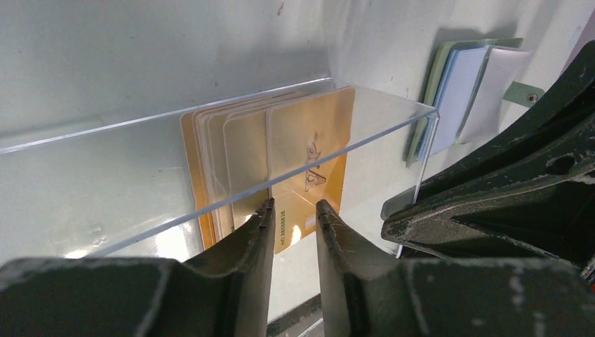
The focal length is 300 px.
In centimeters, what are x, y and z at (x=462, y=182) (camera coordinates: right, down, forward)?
(8.0, 0.7, 14.8)

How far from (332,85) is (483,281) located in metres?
0.15

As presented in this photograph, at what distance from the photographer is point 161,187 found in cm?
12.7

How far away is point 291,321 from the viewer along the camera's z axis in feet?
0.86

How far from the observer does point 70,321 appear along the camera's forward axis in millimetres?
30

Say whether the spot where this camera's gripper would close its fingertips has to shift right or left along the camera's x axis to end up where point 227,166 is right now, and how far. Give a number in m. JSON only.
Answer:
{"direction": "left", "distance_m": 0.030}

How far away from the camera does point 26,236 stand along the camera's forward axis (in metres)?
0.10

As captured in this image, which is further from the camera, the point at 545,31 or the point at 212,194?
the point at 545,31

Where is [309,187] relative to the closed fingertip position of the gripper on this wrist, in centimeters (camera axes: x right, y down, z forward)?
(0.7, -0.9, 1.5)

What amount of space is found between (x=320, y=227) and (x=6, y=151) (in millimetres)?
106

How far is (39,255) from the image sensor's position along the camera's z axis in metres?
0.11

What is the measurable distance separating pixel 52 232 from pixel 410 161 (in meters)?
0.24

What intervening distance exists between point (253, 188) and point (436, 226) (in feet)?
0.29

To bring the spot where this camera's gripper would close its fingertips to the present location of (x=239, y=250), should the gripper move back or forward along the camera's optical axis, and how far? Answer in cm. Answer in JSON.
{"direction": "back", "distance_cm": 6.5}

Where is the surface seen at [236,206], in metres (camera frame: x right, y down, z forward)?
(-0.030, 0.018, 0.143)

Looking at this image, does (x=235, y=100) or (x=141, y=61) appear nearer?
(x=141, y=61)

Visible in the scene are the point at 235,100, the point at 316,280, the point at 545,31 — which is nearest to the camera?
the point at 235,100

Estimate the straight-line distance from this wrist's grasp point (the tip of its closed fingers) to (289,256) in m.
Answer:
0.08

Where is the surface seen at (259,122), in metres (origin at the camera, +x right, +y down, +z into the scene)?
(-0.018, -0.020, 0.133)

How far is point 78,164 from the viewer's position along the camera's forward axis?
0.10 meters

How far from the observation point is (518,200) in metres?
0.13

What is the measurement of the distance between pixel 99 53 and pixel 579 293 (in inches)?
4.84

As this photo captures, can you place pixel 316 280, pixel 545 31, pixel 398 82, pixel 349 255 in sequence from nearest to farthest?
1. pixel 349 255
2. pixel 398 82
3. pixel 316 280
4. pixel 545 31

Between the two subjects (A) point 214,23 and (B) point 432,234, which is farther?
(B) point 432,234

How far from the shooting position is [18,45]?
83 mm

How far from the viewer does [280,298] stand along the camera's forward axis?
23.3cm

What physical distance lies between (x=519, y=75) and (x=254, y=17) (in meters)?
0.38
